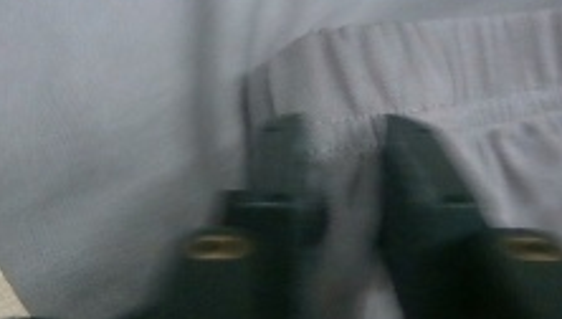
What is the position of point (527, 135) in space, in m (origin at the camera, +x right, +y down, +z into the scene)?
(0.063, -0.006, 0.139)

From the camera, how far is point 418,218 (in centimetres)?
7.7

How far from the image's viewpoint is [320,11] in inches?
6.51

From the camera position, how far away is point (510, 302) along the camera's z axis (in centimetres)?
6.2

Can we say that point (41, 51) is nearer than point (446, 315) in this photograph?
No

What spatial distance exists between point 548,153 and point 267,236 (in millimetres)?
97

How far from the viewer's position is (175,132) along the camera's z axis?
0.133 meters

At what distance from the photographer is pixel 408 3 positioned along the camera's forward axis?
0.174m

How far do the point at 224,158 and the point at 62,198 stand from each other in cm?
3.7

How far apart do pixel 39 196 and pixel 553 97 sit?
0.127 m

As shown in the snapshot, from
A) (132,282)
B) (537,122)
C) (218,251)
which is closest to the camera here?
(218,251)

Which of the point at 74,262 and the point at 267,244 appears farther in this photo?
the point at 74,262

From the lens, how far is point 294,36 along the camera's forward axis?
16.0cm

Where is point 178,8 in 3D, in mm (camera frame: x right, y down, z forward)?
(-28, -41, 150)

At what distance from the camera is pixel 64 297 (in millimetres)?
109

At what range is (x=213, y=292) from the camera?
0.212 feet

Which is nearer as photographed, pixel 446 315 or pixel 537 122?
pixel 446 315

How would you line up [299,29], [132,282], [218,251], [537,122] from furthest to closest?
[299,29], [537,122], [132,282], [218,251]

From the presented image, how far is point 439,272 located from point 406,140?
0.093 ft

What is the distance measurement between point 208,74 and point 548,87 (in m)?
0.089

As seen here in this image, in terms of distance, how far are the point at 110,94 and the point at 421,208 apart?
0.085 m

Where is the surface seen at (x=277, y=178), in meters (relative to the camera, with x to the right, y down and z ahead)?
(-0.001, 0.003, 0.084)

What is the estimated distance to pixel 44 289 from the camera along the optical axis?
110 millimetres
